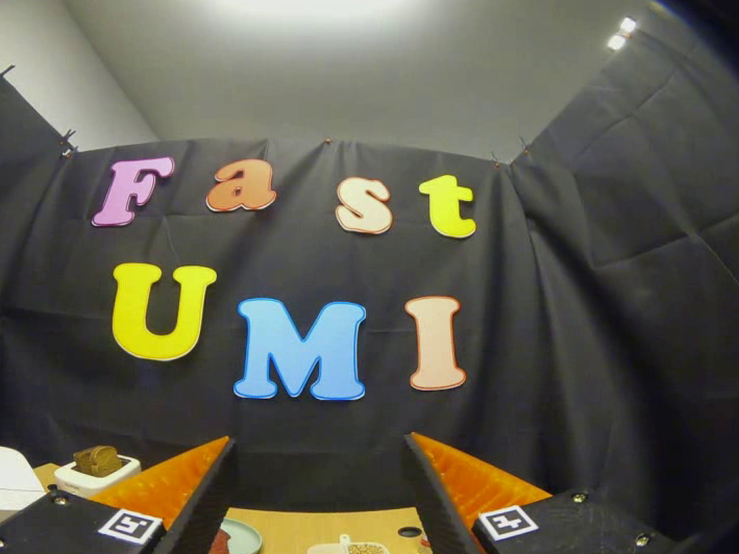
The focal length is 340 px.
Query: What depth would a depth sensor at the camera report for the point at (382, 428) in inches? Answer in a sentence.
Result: That's 33.1 in.
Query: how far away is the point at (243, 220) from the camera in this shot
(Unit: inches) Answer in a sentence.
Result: I'd say 39.1 in.
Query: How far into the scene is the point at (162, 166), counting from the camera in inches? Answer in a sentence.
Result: It's roughly 38.0 in from the lens.
